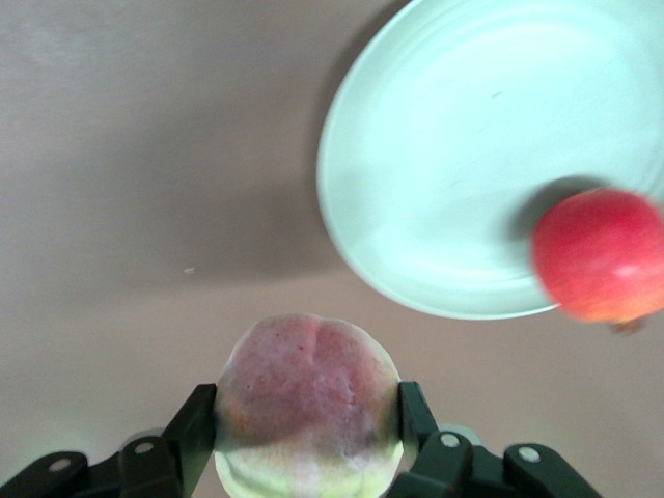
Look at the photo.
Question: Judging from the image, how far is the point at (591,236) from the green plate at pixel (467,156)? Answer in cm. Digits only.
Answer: 8.4

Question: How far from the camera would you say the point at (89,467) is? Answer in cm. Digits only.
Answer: 10.7

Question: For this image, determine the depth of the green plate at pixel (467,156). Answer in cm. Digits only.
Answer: 25.0

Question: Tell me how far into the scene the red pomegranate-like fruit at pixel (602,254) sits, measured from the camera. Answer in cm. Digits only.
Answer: 21.7

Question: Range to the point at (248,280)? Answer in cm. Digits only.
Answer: 32.8

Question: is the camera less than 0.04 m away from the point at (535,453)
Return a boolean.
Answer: False

